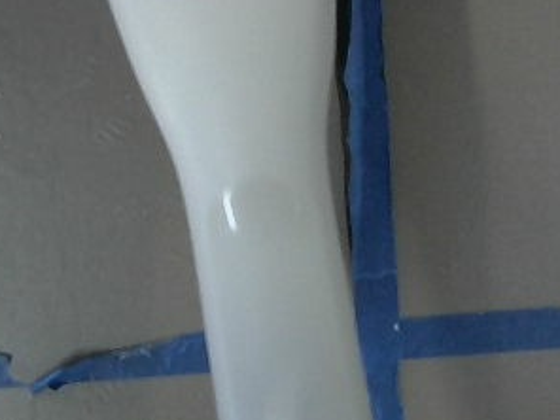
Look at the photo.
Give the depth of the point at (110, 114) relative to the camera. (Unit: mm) 189 millimeters
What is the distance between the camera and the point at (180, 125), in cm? 13.7 centimeters
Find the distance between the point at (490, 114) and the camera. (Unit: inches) 7.5 inches
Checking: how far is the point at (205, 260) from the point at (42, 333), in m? 0.075 meters
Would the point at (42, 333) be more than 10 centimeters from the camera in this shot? Yes
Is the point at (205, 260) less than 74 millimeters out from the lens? No
